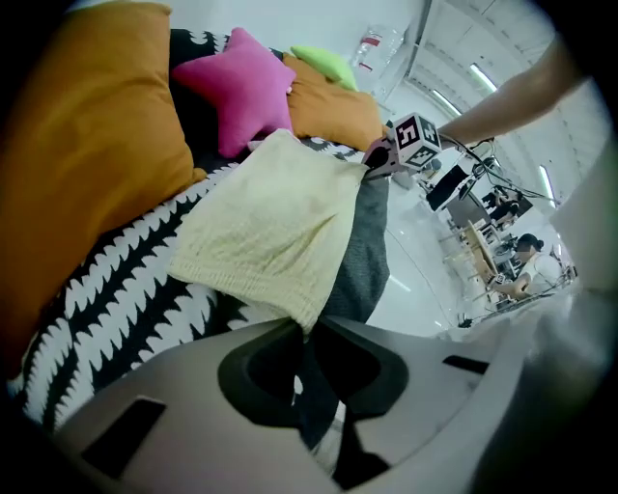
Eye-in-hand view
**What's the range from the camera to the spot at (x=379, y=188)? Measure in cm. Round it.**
46 centimeters

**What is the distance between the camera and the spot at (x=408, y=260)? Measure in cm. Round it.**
109 centimeters

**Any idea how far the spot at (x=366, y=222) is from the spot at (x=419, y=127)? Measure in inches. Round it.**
9 inches

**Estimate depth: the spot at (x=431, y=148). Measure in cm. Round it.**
19 centimeters

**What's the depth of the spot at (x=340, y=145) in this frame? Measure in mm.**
516 millimeters

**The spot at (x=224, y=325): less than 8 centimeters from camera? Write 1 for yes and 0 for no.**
0

